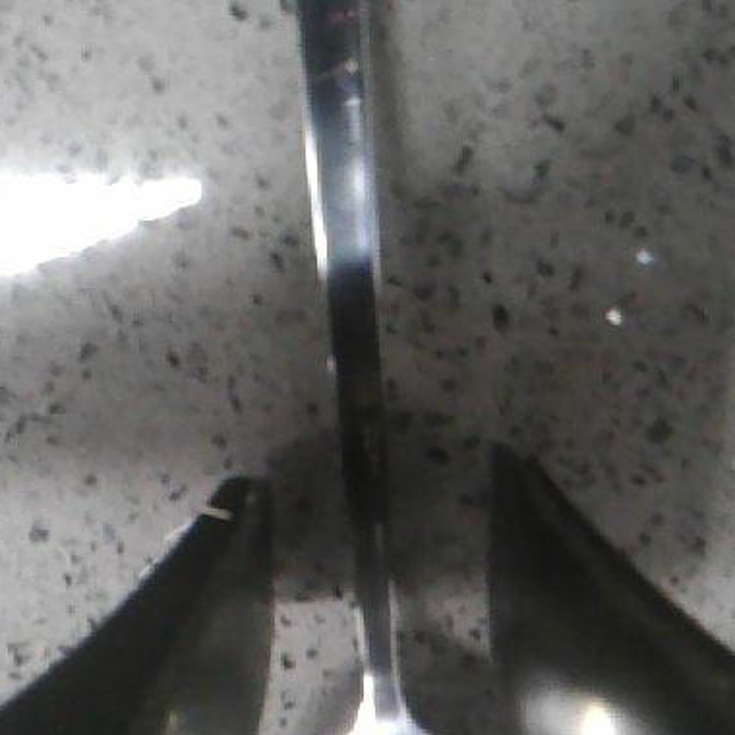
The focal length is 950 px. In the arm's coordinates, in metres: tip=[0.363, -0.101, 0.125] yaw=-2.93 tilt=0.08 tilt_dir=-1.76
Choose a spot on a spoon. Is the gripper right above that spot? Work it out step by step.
Spoon: at (347, 291)
Going straight down, the gripper lands at: (389, 501)
Offset right in the picture ≈ -0.005 m
Offset up in the picture ≈ 0.030 m
Picture right, in the arm's axes = (cos(yaw), sin(yaw)) = (cos(-2.93), sin(-2.93)) = (-0.978, -0.210)
Picture up, in the arm's axes = (-sin(yaw), cos(yaw)) = (0.210, -0.978)
Move = offset right · picture right + offset up · picture up = -0.005 · (-0.978, -0.210) + 0.030 · (0.210, -0.978) = (0.011, -0.028) m
New position = tip + move = (0.363, -0.101) + (0.011, -0.028) = (0.374, -0.129) m
Length of the move = √(0.011² + (-0.028)²) = 0.030 m
Lined up (within 0.02 m)? 0.030 ≥ 0.02, so no
